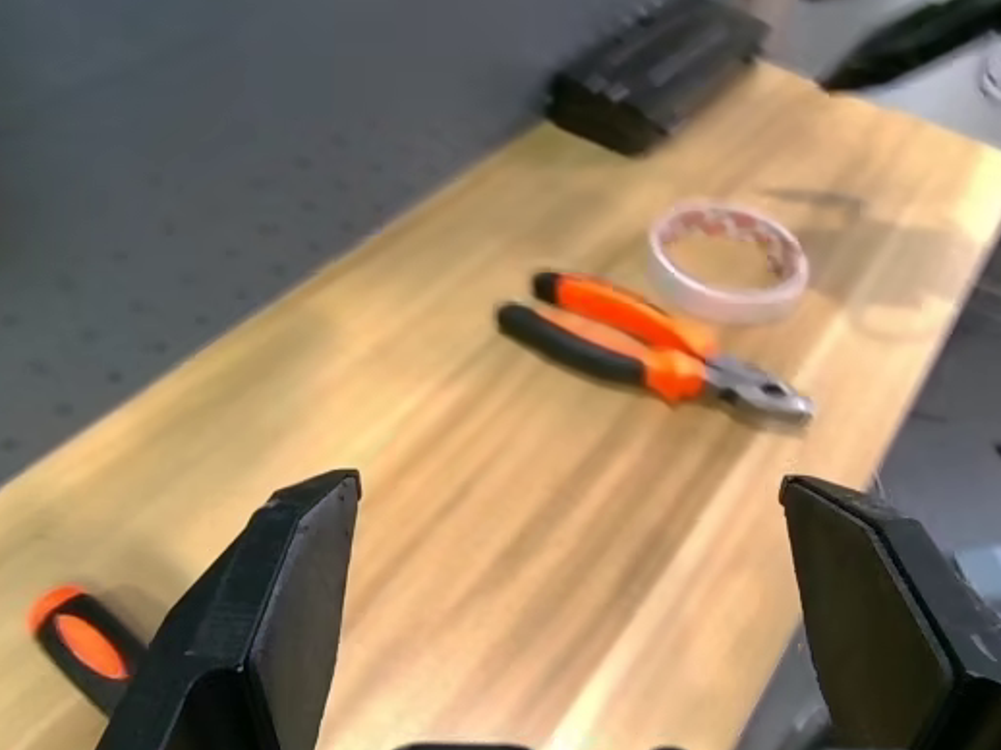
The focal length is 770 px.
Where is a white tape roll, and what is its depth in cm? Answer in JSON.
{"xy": [706, 217], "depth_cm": 45.1}
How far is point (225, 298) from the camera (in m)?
0.357
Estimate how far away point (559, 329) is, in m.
0.366
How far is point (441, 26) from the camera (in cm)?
38.9
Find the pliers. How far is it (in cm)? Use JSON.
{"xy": [625, 341], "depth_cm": 38.4}
